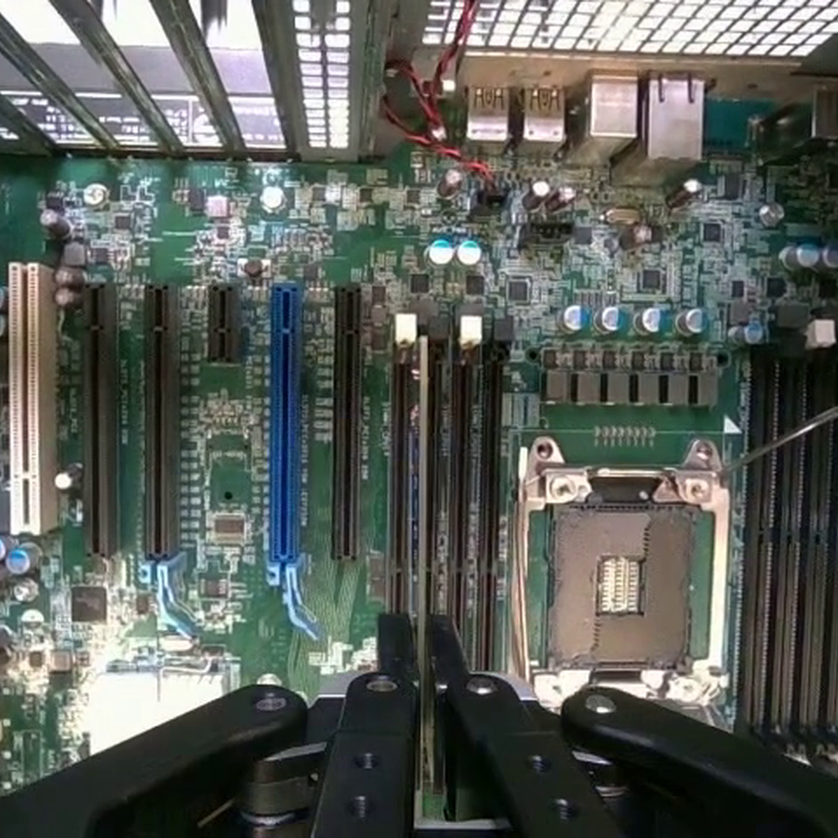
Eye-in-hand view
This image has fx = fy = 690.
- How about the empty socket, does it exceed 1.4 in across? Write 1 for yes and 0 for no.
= 1
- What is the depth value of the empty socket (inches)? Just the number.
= 9.3
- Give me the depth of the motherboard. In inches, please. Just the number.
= 9.2
